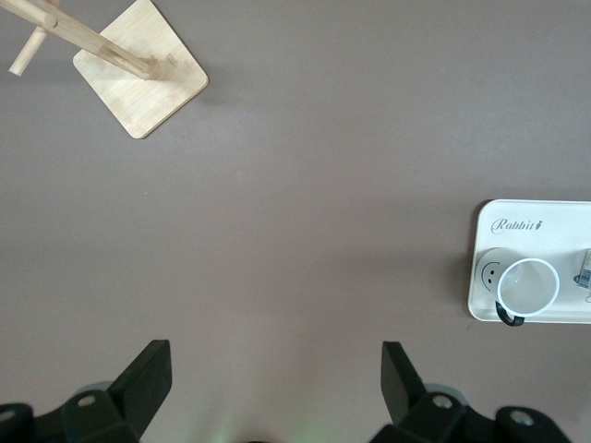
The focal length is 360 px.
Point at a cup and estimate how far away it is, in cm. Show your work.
Pixel: (526, 287)
Edge pixels: (498, 248), (540, 313)
Apparent size = sqrt((540 - 498)**2 + (313 - 248)**2) = 77 px
Real size ~ 11.9 cm
Depth = focal length * real size / apparent size = 360 * 11.9 / 77 = 55.6 cm
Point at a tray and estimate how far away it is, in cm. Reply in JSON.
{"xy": [517, 226], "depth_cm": 61.8}
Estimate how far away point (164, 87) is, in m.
0.57
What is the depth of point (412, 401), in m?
0.11
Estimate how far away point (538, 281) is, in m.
0.58
